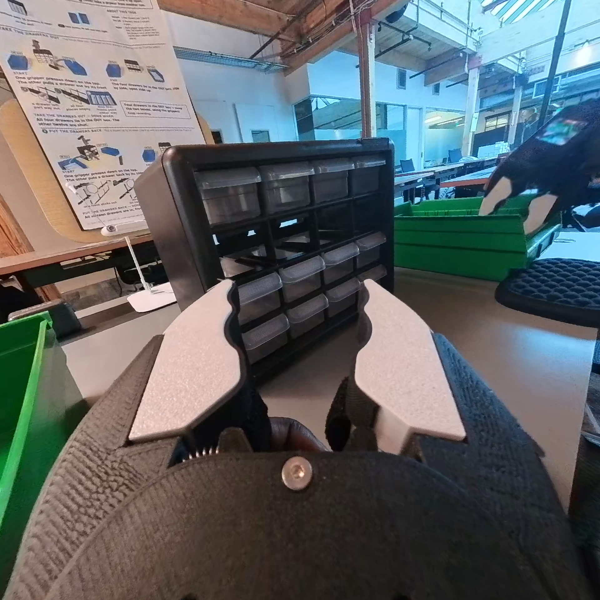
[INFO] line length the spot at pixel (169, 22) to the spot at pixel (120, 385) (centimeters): 566.7
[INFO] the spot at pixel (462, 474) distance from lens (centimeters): 5.2
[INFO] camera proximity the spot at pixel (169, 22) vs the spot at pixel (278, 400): spot at pixel (278, 400)
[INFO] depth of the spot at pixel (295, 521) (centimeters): 4.3
